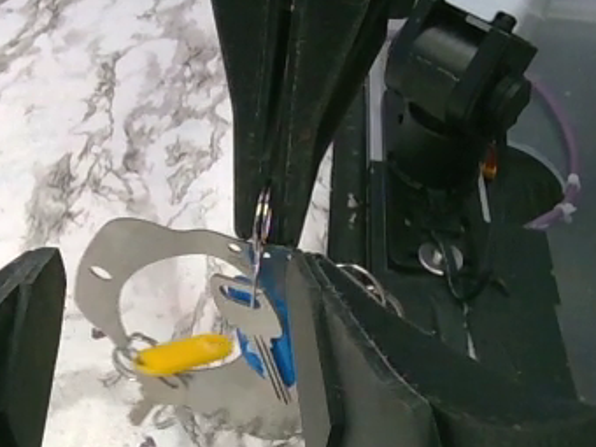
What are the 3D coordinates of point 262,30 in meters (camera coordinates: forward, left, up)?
(0.166, 0.009, 0.047)

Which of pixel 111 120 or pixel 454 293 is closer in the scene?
pixel 454 293

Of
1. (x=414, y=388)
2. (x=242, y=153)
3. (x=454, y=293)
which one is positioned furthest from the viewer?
(x=454, y=293)

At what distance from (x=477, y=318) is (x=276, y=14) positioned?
34.7 centimetres

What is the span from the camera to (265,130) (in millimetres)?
182

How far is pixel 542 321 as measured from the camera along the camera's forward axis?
0.48 meters

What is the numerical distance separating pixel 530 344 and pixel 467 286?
0.05 metres

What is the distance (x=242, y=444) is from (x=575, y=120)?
1.374ft

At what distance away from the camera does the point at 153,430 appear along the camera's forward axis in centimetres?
39.0

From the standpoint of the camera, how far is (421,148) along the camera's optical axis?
1.664ft

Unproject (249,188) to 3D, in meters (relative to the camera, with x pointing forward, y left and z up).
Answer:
(0.191, 0.014, 0.010)

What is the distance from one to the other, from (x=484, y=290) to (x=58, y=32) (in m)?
0.45

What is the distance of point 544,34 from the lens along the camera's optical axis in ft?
2.35

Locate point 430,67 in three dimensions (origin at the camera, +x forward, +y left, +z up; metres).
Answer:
(0.447, -0.083, 0.100)

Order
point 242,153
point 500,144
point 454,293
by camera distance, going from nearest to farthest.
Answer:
point 242,153 → point 454,293 → point 500,144

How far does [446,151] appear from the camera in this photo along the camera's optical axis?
50.1cm

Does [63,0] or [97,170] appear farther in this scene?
[63,0]

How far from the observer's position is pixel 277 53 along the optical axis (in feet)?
0.57

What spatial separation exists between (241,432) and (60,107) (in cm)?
32.1

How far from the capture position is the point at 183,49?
0.64 meters

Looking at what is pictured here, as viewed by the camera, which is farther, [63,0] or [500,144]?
[63,0]

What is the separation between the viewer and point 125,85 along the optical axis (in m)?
0.59

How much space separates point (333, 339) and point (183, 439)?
0.31 meters
